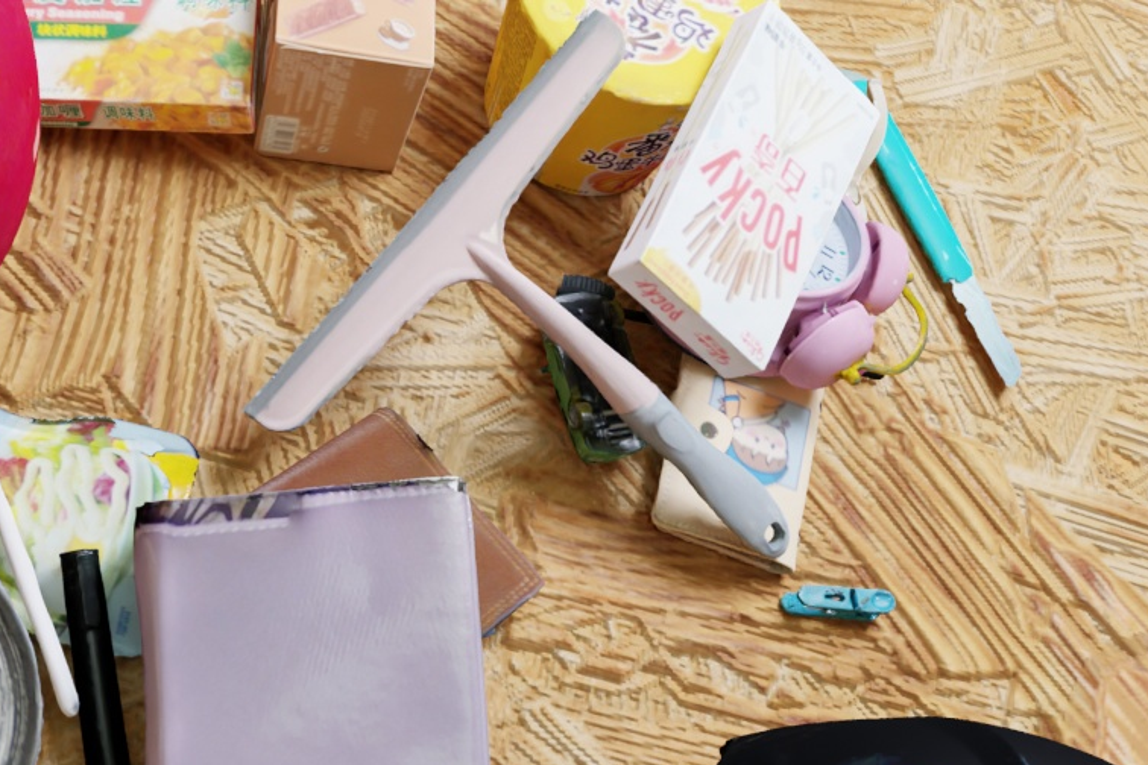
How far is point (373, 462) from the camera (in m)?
0.643
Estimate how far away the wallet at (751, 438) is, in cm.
72.1
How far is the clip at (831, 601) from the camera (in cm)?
70.7
